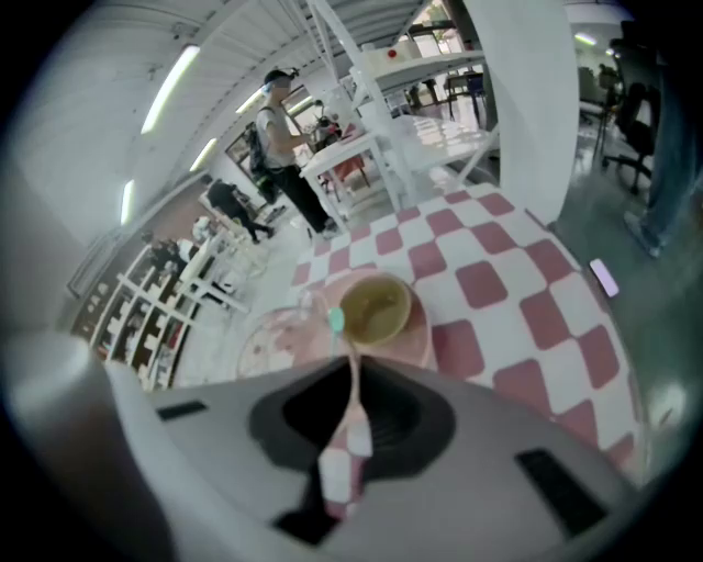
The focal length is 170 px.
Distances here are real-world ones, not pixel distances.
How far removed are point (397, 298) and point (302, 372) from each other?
0.22m

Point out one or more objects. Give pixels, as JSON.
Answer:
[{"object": "thin handle", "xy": [355, 385]}]

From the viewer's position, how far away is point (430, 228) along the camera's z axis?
13.55 inches

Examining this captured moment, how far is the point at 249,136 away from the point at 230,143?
15.284ft

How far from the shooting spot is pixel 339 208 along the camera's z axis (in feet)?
7.13

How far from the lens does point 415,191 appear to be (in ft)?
2.24

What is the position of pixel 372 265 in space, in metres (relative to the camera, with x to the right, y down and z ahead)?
(0.039, -0.022, 0.364)

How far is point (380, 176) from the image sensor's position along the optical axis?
7.272 ft

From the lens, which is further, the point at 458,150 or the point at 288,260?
the point at 288,260

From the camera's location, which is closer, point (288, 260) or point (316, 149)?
point (288, 260)

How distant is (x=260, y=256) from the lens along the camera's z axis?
2.54m

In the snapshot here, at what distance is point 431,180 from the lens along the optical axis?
1304mm

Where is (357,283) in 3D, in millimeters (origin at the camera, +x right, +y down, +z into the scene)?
(3, 15, 278)

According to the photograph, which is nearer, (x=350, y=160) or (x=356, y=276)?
(x=356, y=276)

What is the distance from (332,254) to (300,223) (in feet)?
7.76

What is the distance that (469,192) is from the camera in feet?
1.13

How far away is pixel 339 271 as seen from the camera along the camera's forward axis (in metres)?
0.40

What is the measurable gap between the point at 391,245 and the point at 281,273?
1.82 m
